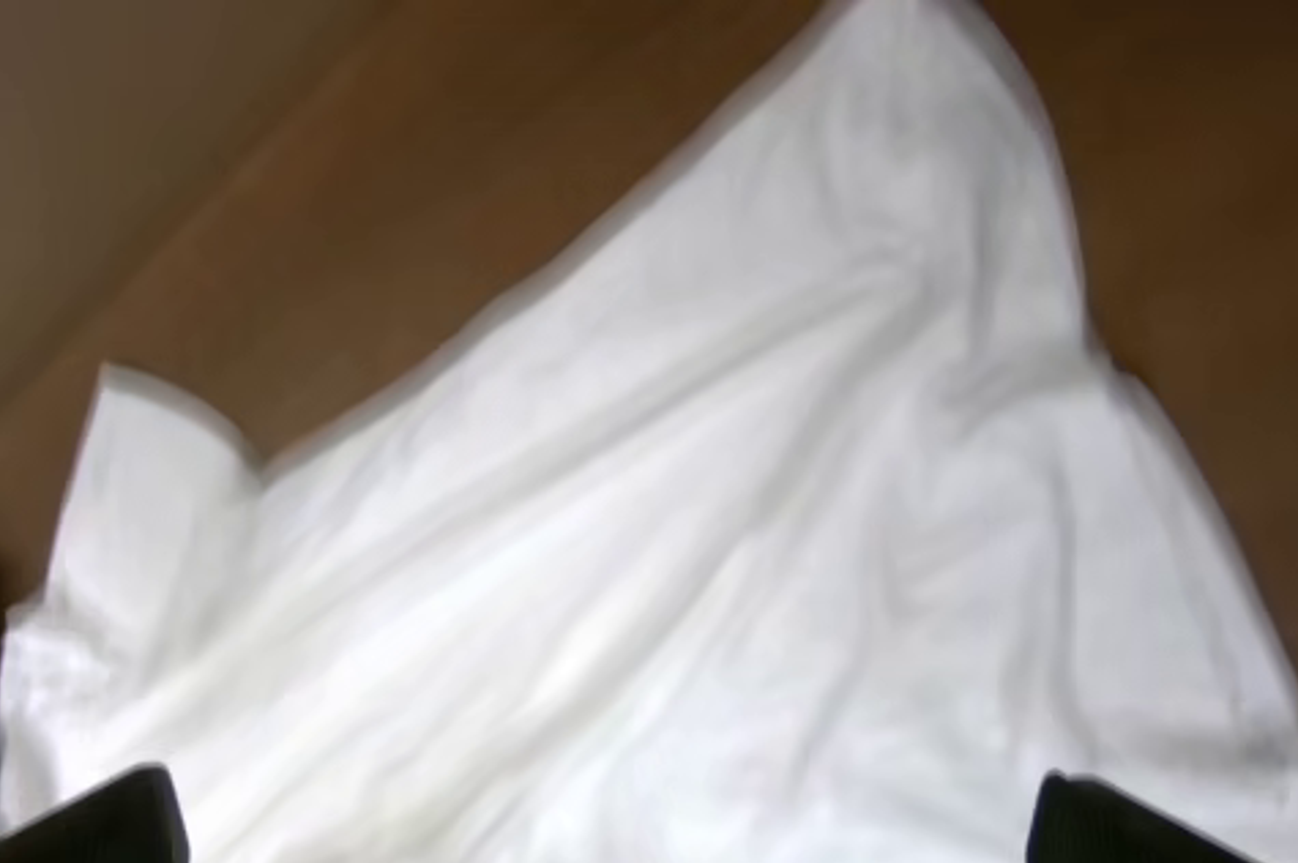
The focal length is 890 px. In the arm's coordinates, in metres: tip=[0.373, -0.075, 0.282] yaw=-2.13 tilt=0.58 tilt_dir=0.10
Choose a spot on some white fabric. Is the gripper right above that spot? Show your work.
White fabric: pixel (613, 678)
Going straight down, the gripper lands at: (891, 587)
Offset right in the image ≈ -0.126 m
Offset up in the image ≈ -0.047 m
Image right, in the arm's axes = (cos(yaw), sin(yaw)) = (cos(-2.13), sin(-2.13)) = (-0.531, -0.848)
Image up, in the arm's axes = (-sin(yaw), cos(yaw)) = (0.848, -0.531)
Move = offset right × image right + offset up × image up = -0.126 × (-0.531, -0.848) + (-0.047) × (0.848, -0.531) = (0.027, 0.132) m
New position = tip + move = (0.373, -0.075) + (0.027, 0.132) = (0.400, 0.057) m
Length of the move = √(0.027² + 0.132²) = 0.135 m
Lined up (within 0.02 m)? 0.135 ≥ 0.02, so no
